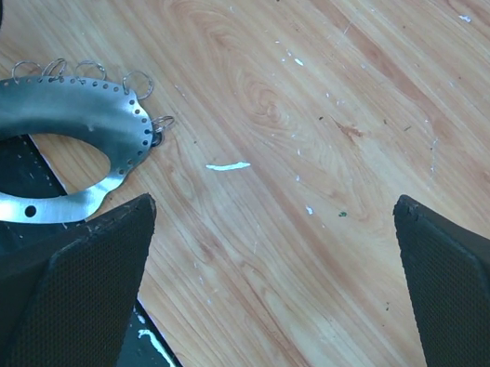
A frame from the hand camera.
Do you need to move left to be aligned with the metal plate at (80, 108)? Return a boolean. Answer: true
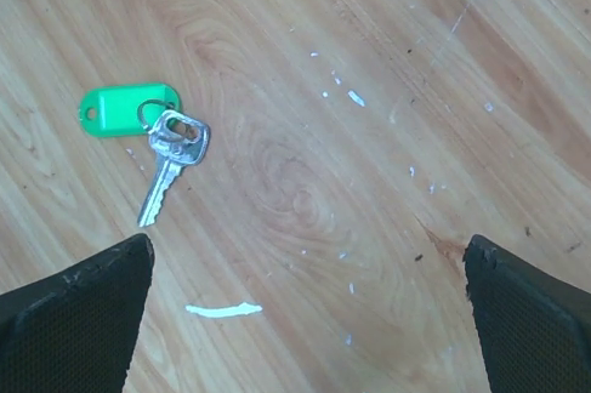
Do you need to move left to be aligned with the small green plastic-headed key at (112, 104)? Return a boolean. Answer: true
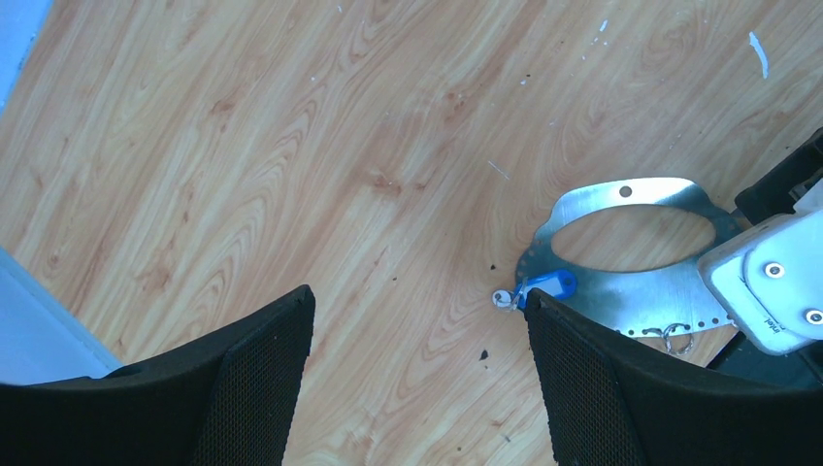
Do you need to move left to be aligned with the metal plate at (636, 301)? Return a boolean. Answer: false
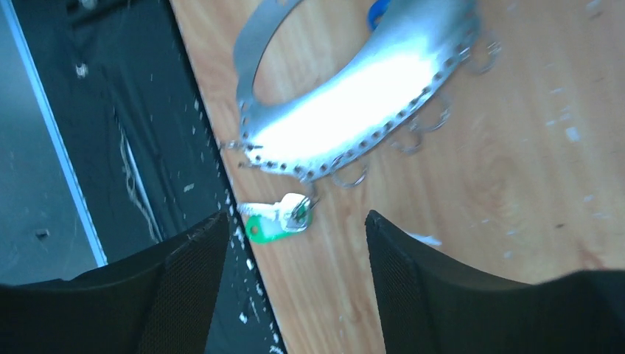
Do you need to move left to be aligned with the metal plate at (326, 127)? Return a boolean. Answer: false
